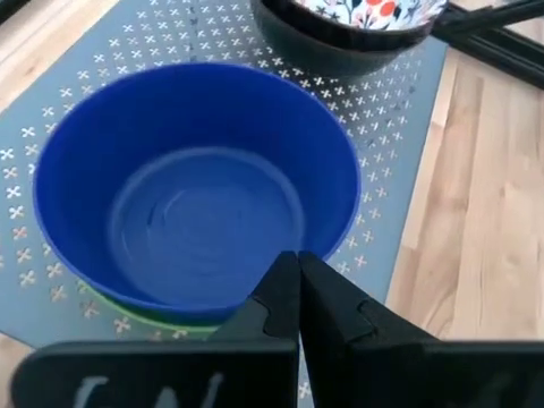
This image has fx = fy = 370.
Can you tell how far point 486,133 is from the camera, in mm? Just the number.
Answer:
503
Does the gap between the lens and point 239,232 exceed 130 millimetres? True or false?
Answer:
true
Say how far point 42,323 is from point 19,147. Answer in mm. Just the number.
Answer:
93
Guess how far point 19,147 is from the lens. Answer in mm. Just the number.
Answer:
188
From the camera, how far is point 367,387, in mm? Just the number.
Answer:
53
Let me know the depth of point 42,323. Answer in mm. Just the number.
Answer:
157
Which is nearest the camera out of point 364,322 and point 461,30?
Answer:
point 364,322
